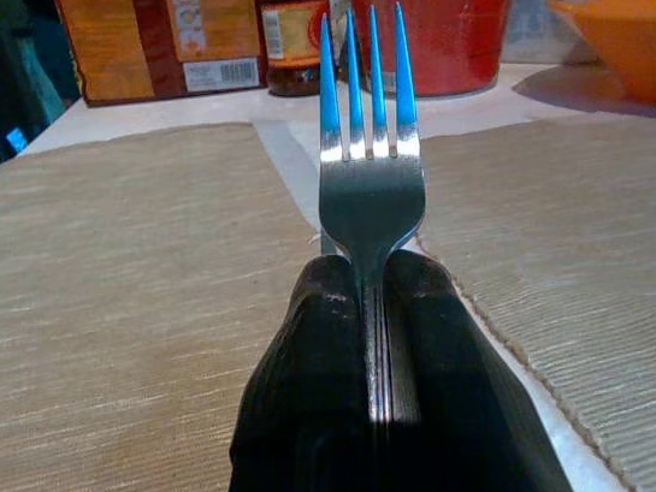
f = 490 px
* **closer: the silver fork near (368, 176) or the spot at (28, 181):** silver fork near (368, 176)
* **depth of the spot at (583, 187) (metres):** 0.205
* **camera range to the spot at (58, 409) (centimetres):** 12.5
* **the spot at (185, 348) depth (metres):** 0.140
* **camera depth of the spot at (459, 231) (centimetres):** 18.3
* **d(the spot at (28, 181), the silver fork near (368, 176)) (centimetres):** 23.6
